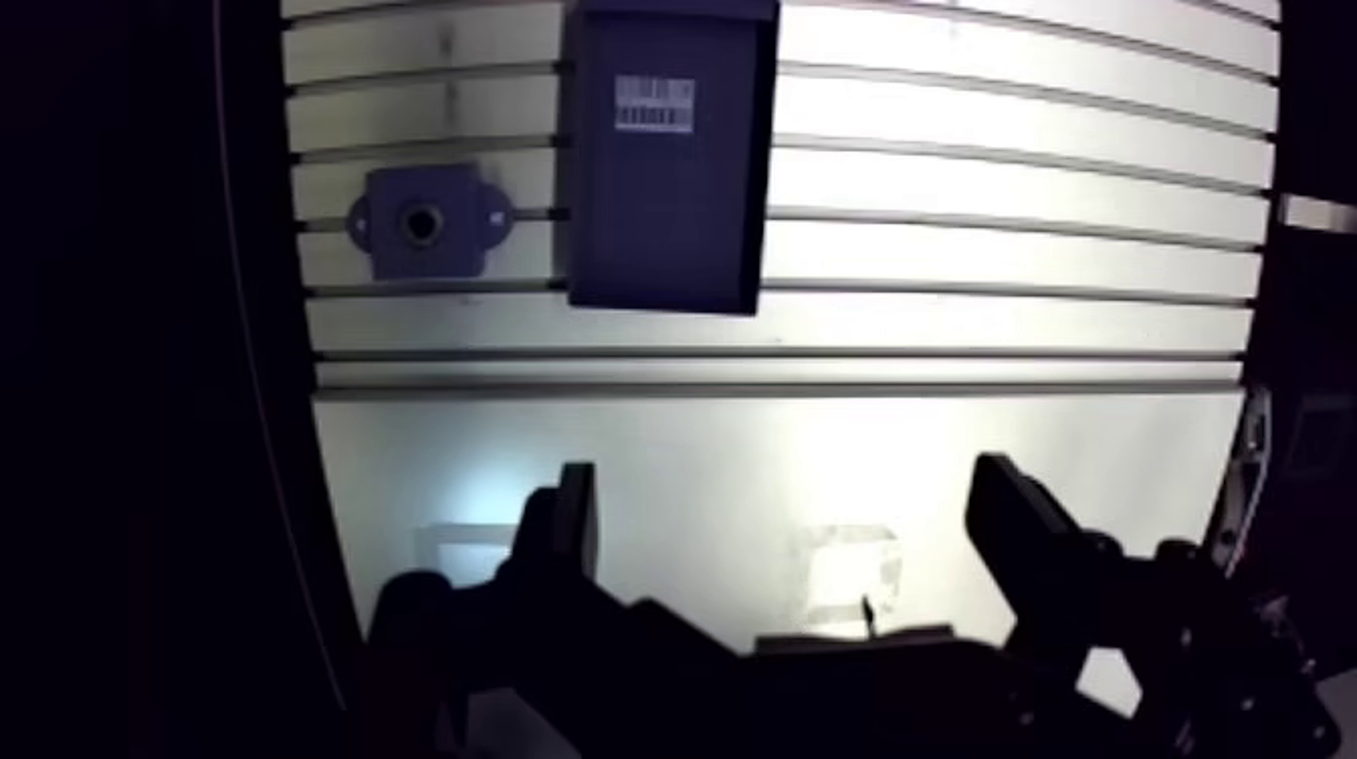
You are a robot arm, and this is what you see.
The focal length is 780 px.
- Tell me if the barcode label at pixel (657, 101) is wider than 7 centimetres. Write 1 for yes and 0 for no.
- 0
